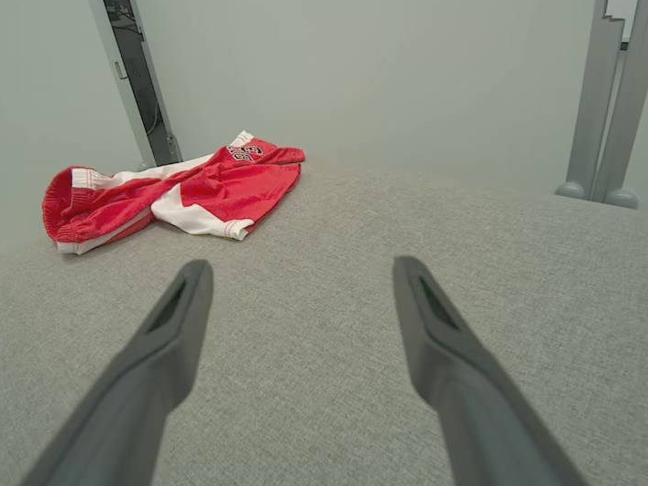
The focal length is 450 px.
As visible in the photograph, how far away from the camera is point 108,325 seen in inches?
12.89

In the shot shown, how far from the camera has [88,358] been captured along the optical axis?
302 millimetres

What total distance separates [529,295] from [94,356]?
0.960 feet

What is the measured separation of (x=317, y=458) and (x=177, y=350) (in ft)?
0.532

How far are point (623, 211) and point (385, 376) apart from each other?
27.1cm

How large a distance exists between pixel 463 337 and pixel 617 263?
0.291 m

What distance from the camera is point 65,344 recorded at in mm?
319

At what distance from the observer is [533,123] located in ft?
2.303

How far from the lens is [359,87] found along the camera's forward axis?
84.9 centimetres

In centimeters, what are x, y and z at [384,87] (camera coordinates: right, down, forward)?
(10.8, -27.8, 81.9)

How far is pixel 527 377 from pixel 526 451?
0.649 ft

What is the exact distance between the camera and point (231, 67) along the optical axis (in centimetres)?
101.5

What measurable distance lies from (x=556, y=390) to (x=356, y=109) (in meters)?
0.721

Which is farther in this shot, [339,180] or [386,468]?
[339,180]

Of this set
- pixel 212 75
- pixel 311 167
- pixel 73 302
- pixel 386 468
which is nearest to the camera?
pixel 386 468

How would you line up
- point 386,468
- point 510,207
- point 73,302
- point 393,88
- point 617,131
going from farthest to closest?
point 393,88 > point 617,131 > point 510,207 > point 73,302 > point 386,468

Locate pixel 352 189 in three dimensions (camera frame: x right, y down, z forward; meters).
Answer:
(0.029, -0.055, 0.468)

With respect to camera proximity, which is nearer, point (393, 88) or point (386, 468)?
point (386, 468)

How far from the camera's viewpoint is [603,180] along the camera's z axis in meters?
0.686

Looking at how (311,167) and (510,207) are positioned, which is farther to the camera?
(311,167)

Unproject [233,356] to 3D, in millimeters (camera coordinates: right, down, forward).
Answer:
(-57, 72, 281)

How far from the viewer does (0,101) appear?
757mm

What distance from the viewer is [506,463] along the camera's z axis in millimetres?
64
